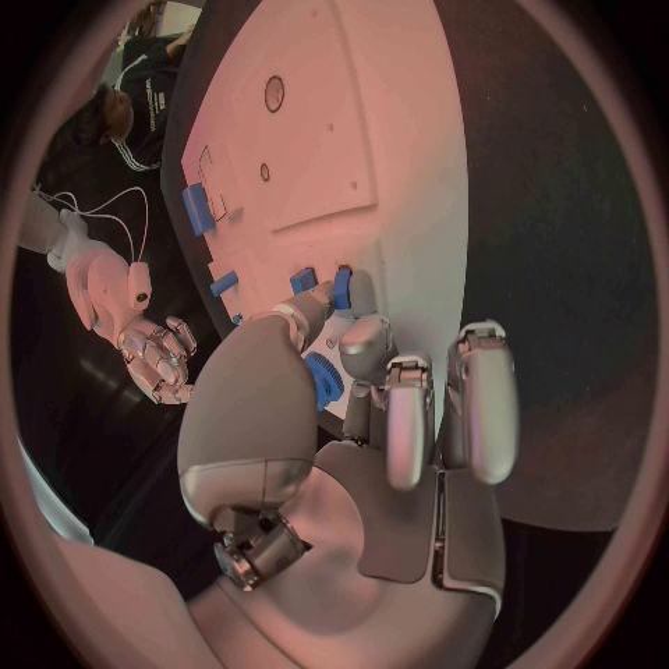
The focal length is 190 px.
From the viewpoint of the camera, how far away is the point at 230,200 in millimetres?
163

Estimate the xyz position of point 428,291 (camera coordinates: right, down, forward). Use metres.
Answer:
(0.058, -0.023, 0.110)

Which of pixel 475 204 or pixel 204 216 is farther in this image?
pixel 204 216

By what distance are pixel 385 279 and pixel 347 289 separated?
2.6 centimetres

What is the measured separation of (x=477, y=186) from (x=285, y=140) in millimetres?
125

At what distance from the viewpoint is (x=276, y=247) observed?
0.171 m

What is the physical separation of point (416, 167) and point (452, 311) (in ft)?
0.234

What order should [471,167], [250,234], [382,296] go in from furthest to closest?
1. [250,234]
2. [382,296]
3. [471,167]

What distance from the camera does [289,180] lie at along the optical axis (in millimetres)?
123

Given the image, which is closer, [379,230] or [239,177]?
[379,230]

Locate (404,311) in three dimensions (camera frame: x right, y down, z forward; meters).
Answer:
(0.047, -0.014, 0.127)

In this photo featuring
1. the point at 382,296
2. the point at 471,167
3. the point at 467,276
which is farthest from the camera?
the point at 382,296

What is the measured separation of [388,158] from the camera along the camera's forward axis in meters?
0.084

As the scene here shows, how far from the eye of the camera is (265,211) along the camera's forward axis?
0.153 meters

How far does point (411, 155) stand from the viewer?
7.7cm

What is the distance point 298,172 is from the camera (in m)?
0.114

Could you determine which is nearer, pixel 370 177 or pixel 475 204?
pixel 475 204

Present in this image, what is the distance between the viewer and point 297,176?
0.384 ft

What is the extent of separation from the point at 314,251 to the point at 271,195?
56 mm

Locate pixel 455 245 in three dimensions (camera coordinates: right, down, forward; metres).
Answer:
(0.065, -0.040, 0.088)

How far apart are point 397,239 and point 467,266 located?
0.043 metres

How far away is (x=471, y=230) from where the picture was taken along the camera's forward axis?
7.9cm
